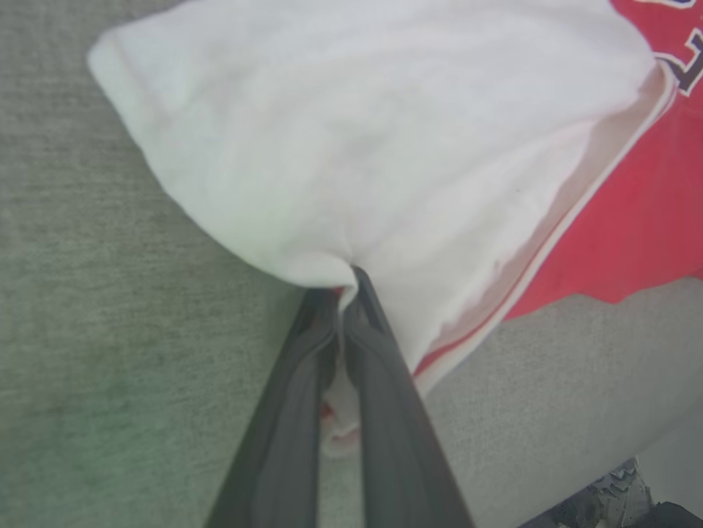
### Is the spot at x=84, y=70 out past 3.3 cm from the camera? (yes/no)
yes

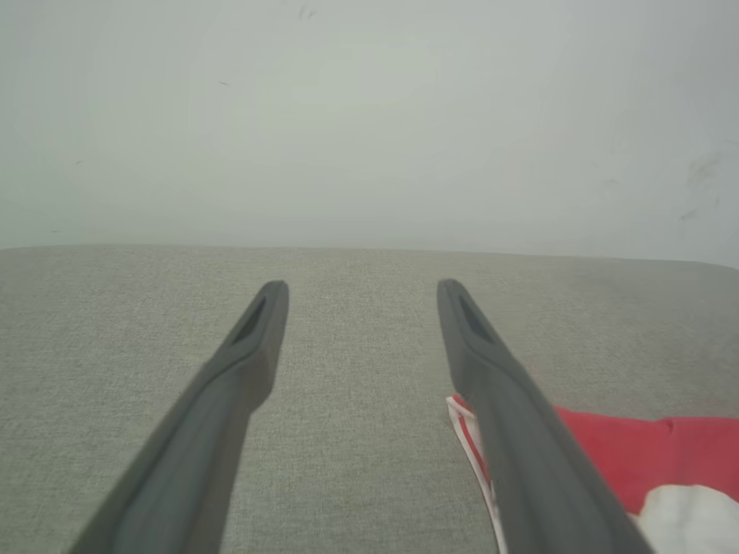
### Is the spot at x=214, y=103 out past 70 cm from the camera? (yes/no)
no

